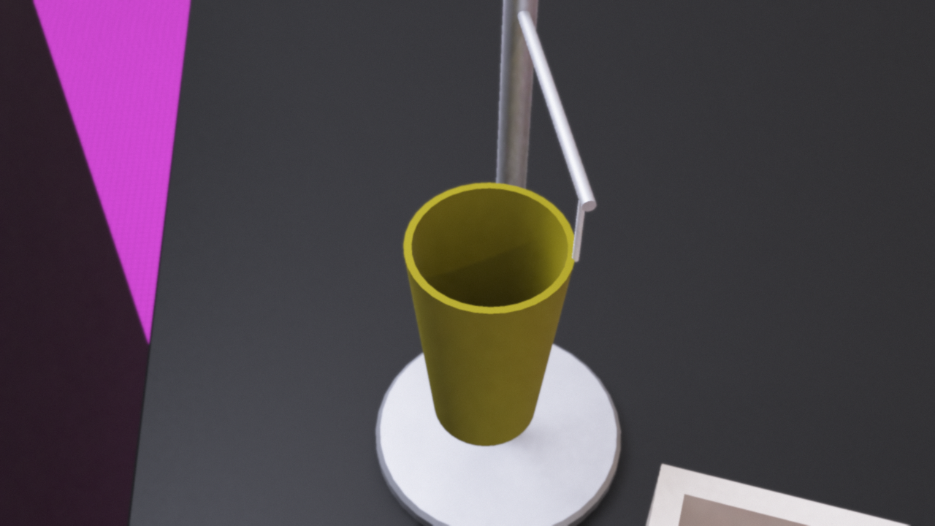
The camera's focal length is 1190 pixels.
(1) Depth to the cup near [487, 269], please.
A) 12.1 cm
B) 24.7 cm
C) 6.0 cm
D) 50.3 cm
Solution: D) 50.3 cm
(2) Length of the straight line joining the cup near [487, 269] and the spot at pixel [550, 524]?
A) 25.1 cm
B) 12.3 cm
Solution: A) 25.1 cm
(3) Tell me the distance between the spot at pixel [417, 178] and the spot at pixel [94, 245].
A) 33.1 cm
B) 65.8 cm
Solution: B) 65.8 cm
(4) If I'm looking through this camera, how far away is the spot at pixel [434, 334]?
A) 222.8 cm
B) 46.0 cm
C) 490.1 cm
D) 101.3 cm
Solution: B) 46.0 cm
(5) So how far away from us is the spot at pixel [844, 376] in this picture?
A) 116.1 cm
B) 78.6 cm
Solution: B) 78.6 cm
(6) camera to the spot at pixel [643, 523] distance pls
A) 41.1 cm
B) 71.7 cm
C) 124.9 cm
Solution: B) 71.7 cm
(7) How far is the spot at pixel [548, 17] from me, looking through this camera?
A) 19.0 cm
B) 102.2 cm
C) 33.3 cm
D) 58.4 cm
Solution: B) 102.2 cm
